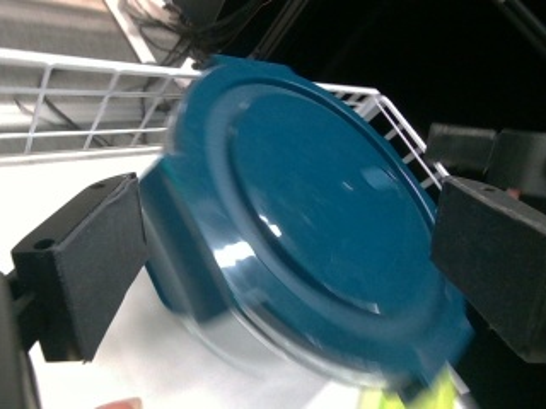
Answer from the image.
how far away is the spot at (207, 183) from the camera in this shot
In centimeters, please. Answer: It's about 11.9 cm away.
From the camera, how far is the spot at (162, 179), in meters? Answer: Close to 0.110 m.
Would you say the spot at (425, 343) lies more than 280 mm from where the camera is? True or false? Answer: false
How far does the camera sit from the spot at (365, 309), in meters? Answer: 0.131 m.
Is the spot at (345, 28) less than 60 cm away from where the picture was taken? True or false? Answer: false
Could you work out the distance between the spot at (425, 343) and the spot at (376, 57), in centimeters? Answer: About 134.7 cm apart.
